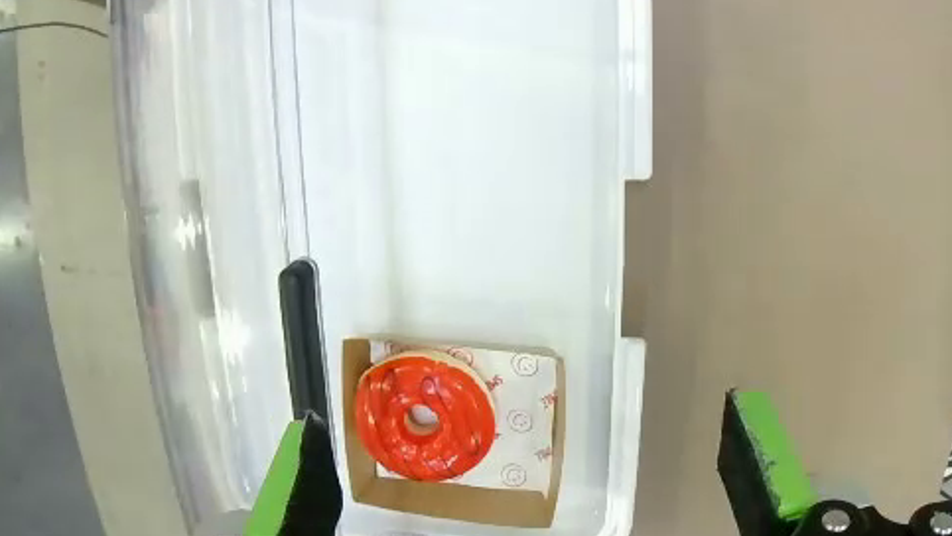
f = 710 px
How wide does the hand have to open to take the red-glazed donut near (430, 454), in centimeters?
9.1 centimetres
